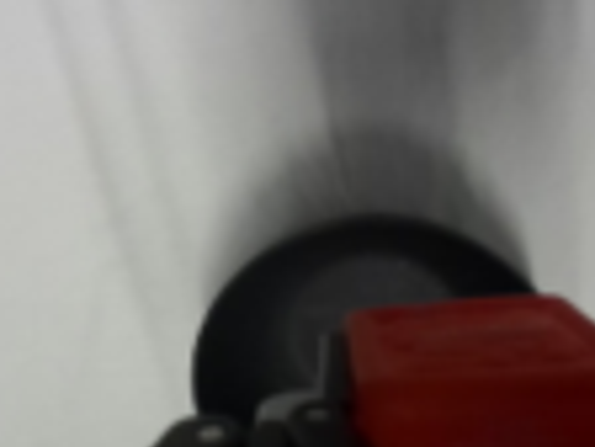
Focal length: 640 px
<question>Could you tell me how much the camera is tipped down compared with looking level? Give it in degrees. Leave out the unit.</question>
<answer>71</answer>
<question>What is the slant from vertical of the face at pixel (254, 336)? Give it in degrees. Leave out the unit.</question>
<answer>35</answer>
